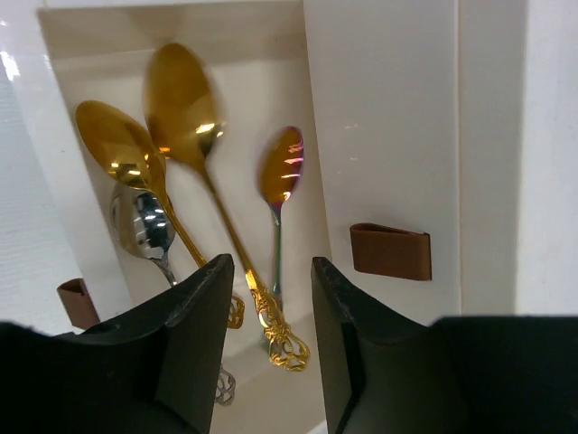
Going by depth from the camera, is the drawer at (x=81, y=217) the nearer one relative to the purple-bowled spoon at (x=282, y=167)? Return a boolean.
true
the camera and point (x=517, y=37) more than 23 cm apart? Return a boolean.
false
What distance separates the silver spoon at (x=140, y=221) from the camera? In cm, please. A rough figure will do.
18 cm
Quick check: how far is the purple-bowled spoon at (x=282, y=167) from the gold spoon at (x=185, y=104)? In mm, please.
74 mm
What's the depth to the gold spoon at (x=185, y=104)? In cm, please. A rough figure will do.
20 cm
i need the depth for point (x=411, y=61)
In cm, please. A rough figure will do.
13 cm
